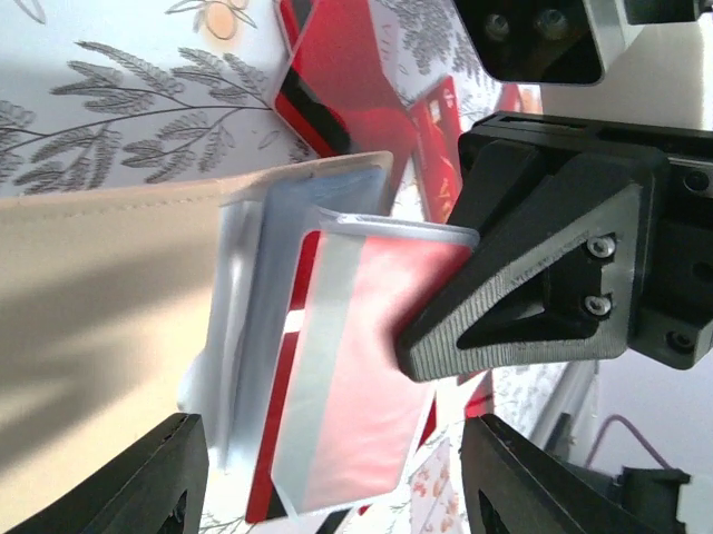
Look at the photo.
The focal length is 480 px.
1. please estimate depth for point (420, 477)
292 millimeters.
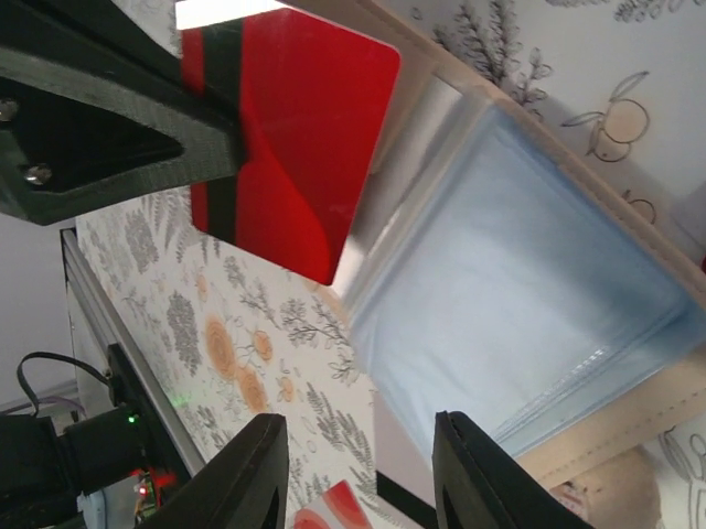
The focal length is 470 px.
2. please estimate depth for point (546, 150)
114 millimeters.
